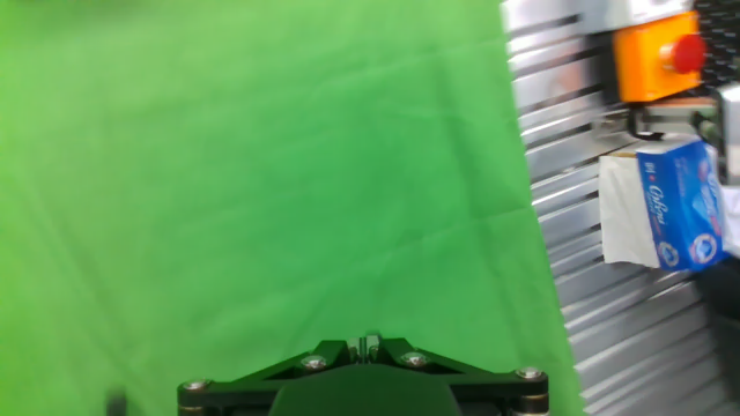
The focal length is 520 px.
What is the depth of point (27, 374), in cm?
43.5
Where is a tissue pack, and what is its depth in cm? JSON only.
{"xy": [679, 180], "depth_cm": 53.3}
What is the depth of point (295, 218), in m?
0.493
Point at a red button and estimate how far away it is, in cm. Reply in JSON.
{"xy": [689, 47], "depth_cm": 51.0}
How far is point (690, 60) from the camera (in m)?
0.514
